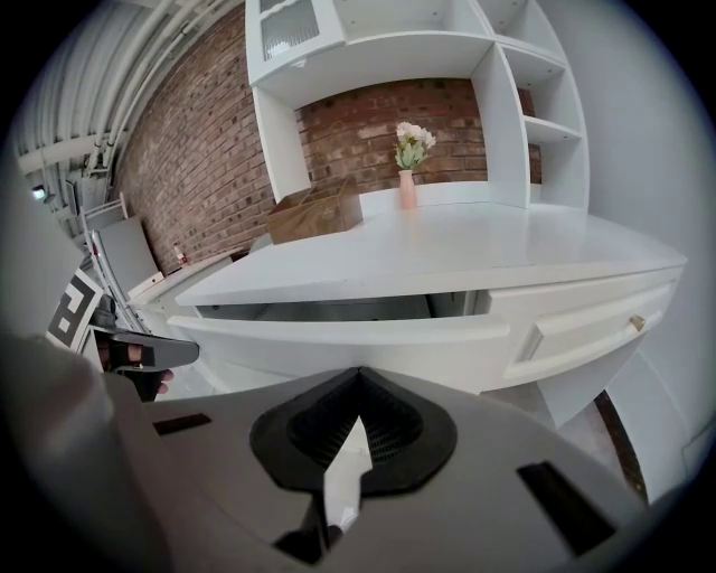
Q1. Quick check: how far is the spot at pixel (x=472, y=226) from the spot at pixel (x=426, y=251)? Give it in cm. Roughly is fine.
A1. 13 cm

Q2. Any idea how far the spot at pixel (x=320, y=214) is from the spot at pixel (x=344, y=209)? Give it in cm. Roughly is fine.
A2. 5 cm

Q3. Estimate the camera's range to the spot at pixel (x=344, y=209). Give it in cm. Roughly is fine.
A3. 31 cm

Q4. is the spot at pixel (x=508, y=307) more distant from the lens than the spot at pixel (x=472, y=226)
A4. No

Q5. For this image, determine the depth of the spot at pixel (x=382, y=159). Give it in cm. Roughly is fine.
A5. 59 cm

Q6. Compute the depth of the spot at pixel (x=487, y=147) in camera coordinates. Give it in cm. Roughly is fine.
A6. 42 cm

